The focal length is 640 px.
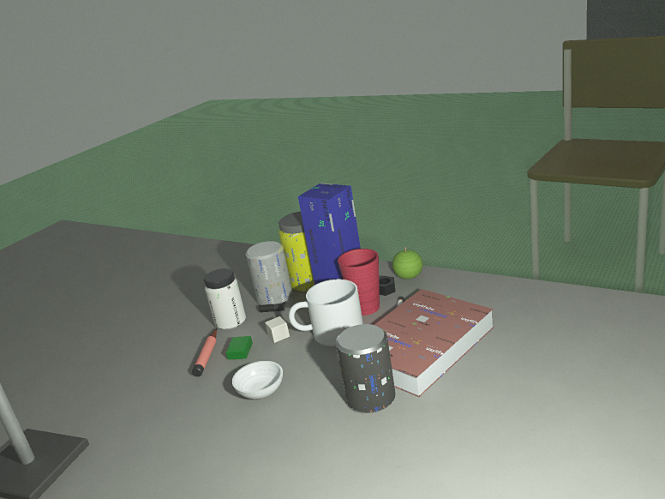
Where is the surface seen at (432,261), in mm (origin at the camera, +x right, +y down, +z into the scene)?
(443, 55, 2843)

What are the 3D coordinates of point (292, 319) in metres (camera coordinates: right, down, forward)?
(-0.069, 0.121, 1.111)

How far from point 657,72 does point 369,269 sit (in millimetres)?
1776

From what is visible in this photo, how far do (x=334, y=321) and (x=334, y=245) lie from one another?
0.159 m

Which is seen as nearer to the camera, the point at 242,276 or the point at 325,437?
the point at 325,437

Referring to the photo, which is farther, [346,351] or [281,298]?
[281,298]

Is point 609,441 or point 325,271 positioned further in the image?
point 325,271

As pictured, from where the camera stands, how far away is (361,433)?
89.1cm

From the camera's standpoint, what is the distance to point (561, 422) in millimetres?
850

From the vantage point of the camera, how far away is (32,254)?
5.632 feet

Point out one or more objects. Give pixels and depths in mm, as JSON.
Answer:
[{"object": "cup", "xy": [362, 276], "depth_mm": 1127}, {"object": "box", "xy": [328, 228], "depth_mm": 1160}, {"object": "can", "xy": [269, 273], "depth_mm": 1220}]

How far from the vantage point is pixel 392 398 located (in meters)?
0.933

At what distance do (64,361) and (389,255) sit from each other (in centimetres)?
194.4

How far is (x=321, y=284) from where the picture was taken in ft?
3.731

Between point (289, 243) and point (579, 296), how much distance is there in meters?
0.536

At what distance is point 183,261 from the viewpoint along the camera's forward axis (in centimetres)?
151.4

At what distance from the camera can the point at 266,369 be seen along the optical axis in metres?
1.037

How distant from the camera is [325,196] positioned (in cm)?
114.6
